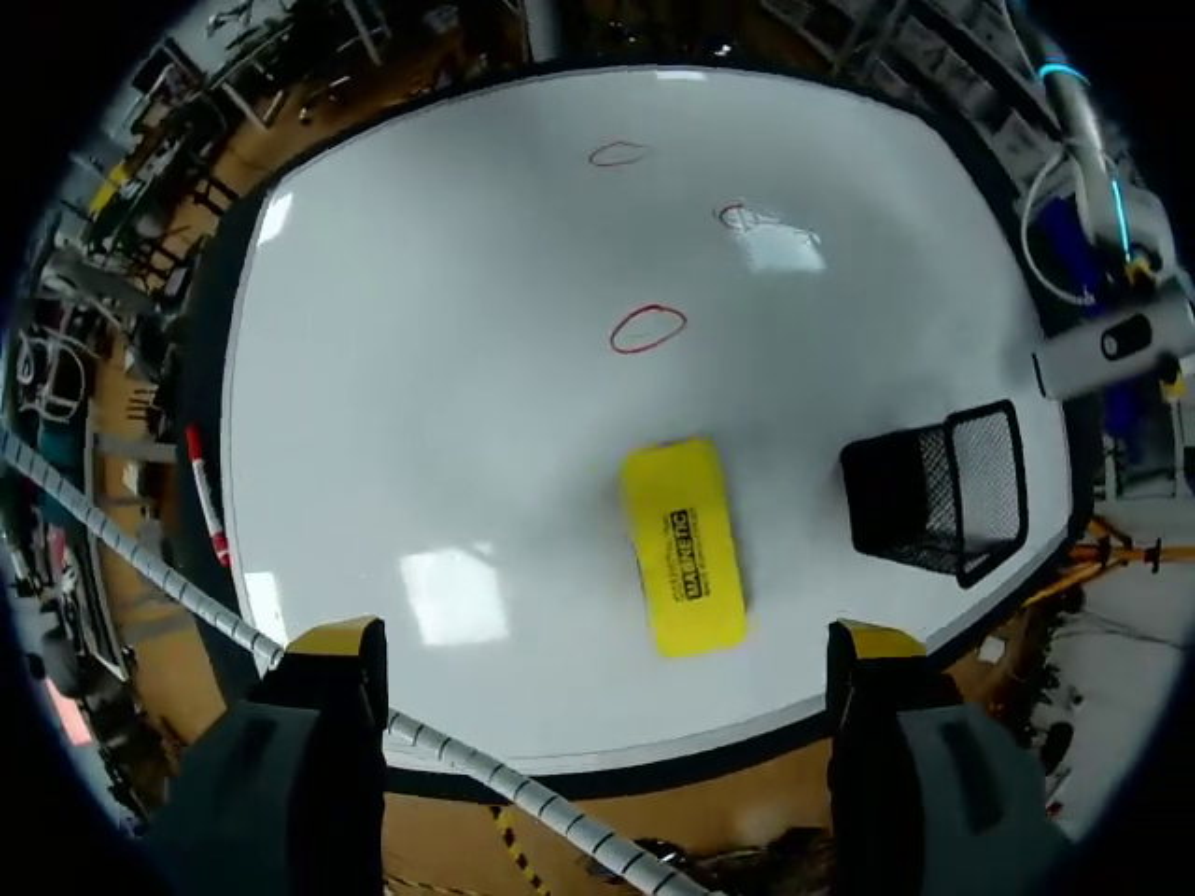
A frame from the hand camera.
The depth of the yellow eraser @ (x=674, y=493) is 0.192 meters.
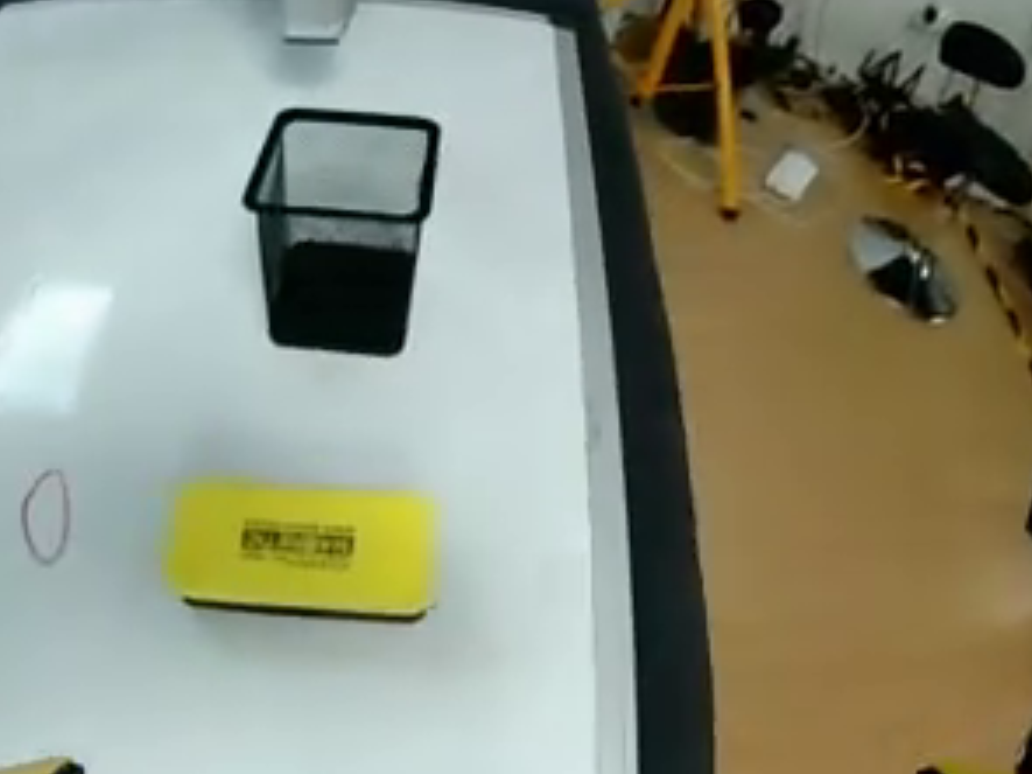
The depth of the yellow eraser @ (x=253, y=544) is 0.285 meters.
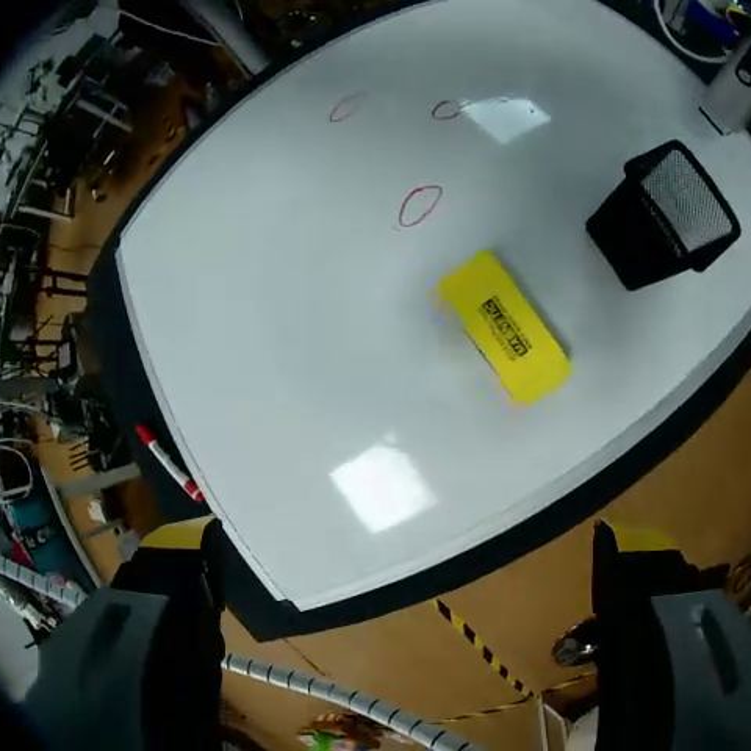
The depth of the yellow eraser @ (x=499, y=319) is 0.225 meters.
